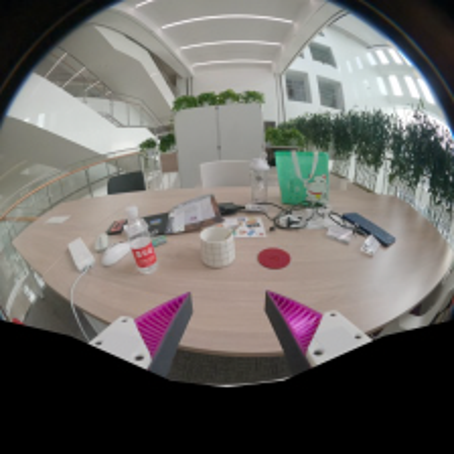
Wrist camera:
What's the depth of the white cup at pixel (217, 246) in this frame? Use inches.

roughly 16.2 in

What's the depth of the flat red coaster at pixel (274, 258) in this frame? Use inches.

roughly 18.1 in

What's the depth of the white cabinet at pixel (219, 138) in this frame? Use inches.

roughly 107.5 in

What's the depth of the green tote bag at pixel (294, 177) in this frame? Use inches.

roughly 29.1 in

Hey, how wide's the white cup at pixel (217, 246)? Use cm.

roughly 7.9 cm

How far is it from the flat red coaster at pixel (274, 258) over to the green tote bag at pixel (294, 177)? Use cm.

roughly 45.2 cm

